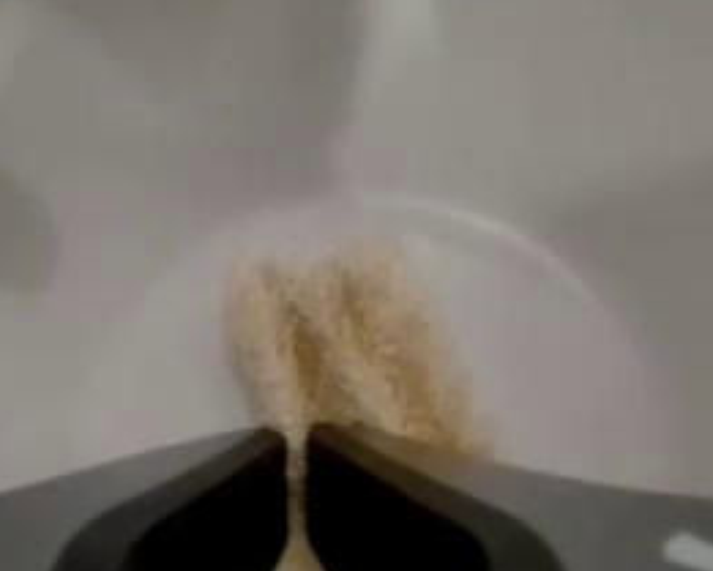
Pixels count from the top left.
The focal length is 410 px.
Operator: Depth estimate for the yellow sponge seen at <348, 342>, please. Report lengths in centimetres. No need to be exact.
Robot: Roughly 12 cm
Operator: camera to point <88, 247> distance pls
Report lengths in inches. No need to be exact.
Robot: Roughly 4 in
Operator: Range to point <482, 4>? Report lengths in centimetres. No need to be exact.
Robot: Roughly 12 cm
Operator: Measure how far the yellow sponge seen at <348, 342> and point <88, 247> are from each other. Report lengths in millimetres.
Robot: Roughly 85 mm
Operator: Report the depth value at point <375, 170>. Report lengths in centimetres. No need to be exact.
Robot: Roughly 14 cm
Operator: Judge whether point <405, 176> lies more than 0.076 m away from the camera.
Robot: Yep
